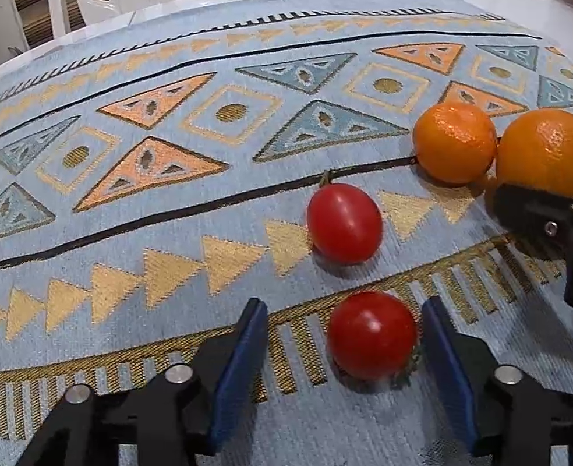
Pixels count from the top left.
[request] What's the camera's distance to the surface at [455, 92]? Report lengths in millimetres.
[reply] The camera is 205mm from the surface at [455, 92].
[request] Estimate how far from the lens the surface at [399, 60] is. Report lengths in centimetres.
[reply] It's about 22.5cm away.
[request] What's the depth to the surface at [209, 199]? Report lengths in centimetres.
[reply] 16.3cm, roughly.
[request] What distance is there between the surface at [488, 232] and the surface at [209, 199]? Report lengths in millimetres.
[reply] The distance is about 128mm.
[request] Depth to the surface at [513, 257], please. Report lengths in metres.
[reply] 0.135m from the camera.
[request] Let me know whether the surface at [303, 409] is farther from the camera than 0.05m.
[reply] yes
